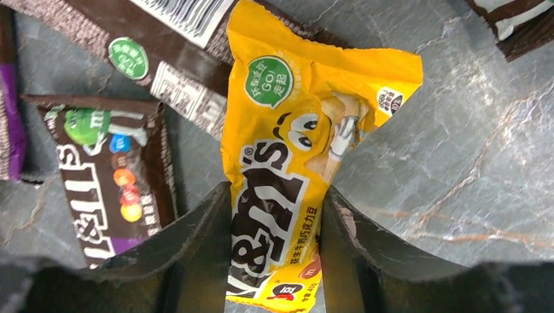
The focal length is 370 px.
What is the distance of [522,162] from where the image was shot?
0.455 ft

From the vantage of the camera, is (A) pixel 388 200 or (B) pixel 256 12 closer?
(B) pixel 256 12

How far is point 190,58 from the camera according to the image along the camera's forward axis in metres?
0.130

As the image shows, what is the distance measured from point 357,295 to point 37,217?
190mm

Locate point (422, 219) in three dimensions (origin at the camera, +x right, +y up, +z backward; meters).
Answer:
(0.061, -0.026, -0.154)

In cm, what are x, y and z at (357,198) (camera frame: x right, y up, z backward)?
(3.4, -1.8, -15.7)

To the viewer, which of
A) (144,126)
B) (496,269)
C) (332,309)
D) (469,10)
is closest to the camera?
(496,269)

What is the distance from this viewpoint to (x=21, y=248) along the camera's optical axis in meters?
0.207

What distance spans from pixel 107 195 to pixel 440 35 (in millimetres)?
144

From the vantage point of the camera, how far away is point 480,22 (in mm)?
125

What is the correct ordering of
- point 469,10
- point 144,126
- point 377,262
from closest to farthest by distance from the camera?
point 377,262 < point 469,10 < point 144,126

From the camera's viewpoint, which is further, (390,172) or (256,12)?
(390,172)

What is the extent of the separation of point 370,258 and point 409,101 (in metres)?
0.082

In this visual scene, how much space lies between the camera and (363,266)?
0.070m

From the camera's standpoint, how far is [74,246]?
198 mm

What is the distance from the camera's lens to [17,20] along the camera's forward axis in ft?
0.519

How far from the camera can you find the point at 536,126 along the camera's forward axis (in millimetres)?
133

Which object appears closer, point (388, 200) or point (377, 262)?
point (377, 262)

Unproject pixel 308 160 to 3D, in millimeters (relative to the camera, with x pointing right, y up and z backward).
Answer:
(10, -1, -119)

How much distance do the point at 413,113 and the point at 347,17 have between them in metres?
0.044

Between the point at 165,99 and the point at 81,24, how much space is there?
40 mm

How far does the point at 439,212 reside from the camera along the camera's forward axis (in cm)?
15.2

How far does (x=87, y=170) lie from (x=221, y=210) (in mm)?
74
